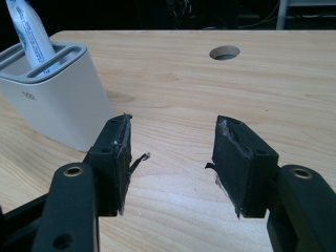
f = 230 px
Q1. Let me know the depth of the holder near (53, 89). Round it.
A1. About 21 cm.

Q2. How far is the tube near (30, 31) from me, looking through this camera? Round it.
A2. About 25 cm.

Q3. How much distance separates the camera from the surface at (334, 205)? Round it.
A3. About 6 cm.

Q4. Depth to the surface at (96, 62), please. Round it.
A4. About 47 cm.

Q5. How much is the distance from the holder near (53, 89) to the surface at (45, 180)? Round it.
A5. About 12 cm.

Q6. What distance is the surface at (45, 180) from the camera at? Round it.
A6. About 27 cm.

